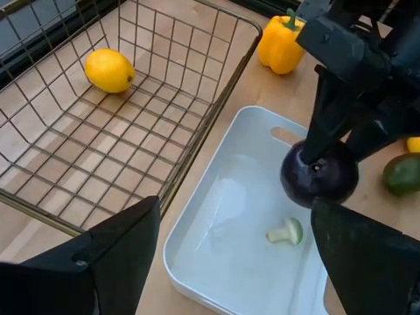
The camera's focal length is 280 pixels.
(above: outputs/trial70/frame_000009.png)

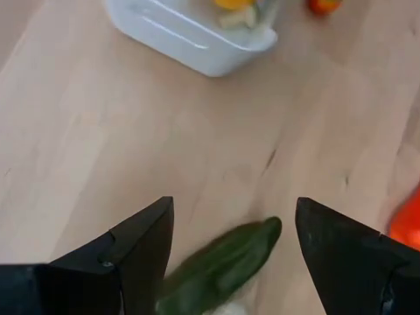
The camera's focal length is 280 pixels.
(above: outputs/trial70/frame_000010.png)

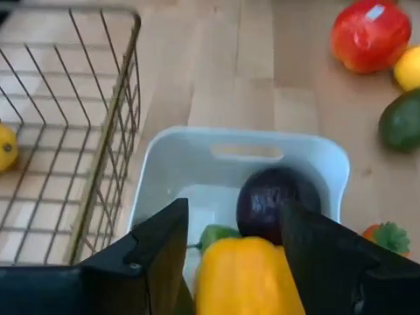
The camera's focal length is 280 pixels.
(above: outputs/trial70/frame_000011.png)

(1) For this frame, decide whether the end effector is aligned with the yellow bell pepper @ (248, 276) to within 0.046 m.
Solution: no
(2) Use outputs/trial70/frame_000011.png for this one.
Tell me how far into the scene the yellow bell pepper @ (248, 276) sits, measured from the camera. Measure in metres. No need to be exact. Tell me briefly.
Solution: About 0.16 m.
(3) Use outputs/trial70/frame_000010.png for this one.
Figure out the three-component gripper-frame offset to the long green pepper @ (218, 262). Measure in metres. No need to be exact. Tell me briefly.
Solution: Roughly 0.00 m left, 0.11 m down and 0.10 m forward.
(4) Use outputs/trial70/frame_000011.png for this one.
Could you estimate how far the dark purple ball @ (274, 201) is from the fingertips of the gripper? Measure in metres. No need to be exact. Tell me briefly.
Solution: The fingertips are 0.09 m from the dark purple ball @ (274, 201).
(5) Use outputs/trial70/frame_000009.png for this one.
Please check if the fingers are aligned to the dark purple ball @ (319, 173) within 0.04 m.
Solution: no
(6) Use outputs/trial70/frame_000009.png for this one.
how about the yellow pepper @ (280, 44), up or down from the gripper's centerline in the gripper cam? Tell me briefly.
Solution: Up, toward the yellow pepper @ (280, 44).
